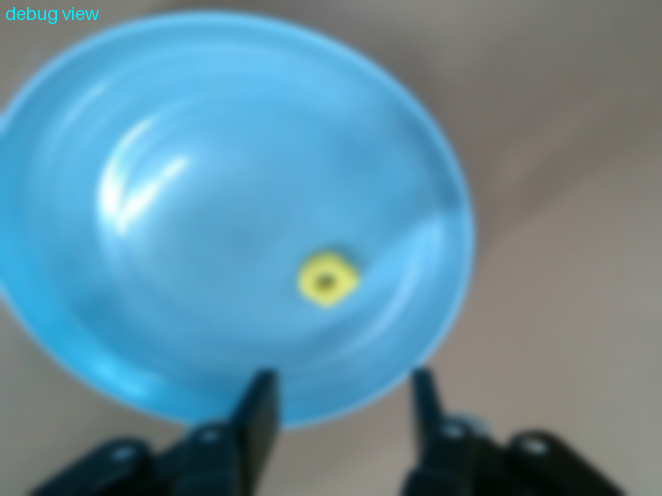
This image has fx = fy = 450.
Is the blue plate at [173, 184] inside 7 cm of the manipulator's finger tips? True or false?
False
